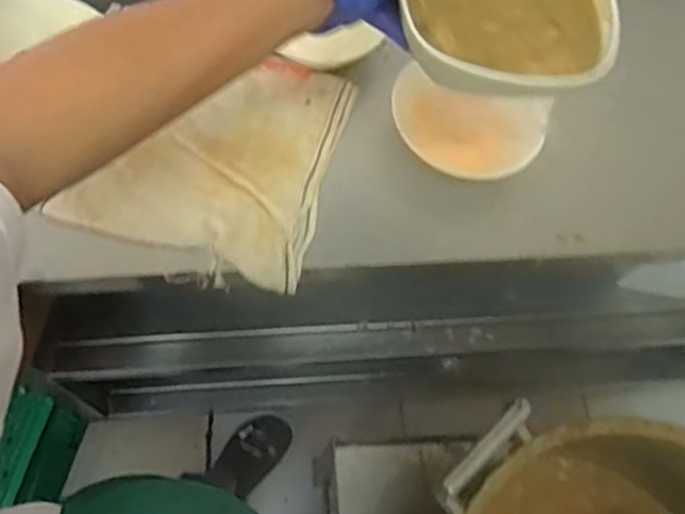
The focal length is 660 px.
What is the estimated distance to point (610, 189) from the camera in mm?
879

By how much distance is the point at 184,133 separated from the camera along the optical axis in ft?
2.042

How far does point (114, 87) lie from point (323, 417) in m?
1.140

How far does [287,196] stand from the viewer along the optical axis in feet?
1.984

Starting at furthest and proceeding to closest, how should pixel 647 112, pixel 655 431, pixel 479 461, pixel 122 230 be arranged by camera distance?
1. pixel 647 112
2. pixel 655 431
3. pixel 479 461
4. pixel 122 230

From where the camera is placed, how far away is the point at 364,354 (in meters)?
0.997

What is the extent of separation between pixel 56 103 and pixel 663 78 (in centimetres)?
75.9

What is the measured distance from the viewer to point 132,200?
58.6cm

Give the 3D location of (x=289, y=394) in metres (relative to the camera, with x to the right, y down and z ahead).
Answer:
(-0.112, 0.266, 1.394)

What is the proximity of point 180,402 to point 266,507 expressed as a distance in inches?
10.42

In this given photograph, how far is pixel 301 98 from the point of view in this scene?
64.5 cm

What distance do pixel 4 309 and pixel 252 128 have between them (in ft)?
1.271

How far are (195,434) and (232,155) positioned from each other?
2.966 ft

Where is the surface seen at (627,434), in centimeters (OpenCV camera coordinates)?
(28.1, 17.0, 71.7)

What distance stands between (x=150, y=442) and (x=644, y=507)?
0.886 meters

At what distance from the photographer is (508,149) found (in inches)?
24.83

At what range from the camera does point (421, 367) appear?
1364 millimetres

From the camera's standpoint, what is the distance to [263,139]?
2.065 feet

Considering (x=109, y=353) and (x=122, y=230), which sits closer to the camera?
(x=122, y=230)

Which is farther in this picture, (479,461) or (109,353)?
(109,353)

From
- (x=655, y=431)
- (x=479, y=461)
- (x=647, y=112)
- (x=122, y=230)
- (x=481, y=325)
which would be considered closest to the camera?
(x=122, y=230)

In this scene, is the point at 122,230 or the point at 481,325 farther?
the point at 481,325

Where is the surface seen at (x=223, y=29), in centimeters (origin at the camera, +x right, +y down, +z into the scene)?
(-6.4, -12.3, 33.8)
